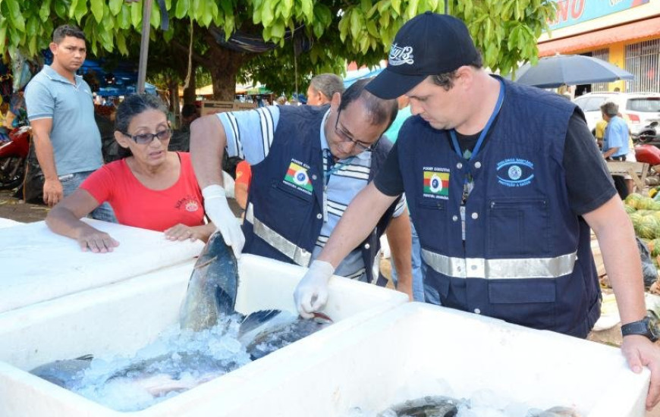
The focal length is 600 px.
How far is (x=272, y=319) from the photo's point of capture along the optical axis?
1738mm

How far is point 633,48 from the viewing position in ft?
60.5

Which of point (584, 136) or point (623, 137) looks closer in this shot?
point (584, 136)

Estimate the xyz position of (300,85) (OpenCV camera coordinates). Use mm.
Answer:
(-437, -1843, 8961)

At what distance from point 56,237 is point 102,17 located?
2.67 metres

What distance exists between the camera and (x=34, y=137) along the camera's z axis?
3912 mm

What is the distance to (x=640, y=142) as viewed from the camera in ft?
43.9

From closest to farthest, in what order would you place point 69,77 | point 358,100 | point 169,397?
1. point 169,397
2. point 358,100
3. point 69,77

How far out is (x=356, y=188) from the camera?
2.36 m

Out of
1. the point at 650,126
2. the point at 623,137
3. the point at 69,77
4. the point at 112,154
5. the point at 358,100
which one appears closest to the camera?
the point at 358,100

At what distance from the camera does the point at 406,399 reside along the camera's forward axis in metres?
1.53

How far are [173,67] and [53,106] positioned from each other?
17.4 feet

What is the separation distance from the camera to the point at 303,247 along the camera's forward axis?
89.7 inches

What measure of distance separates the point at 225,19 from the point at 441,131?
359 centimetres

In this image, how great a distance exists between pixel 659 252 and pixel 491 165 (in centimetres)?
439

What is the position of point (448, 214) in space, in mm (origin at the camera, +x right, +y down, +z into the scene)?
(345, 17, 1741)

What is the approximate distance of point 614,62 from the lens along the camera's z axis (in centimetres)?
1919

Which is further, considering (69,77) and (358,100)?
(69,77)

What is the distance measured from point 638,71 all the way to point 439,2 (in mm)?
16416

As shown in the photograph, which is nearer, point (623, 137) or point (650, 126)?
point (623, 137)

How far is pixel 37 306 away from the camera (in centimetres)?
157

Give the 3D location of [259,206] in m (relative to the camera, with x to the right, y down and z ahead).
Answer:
(-0.28, -0.01, 2.38)

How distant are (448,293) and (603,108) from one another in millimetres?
8764
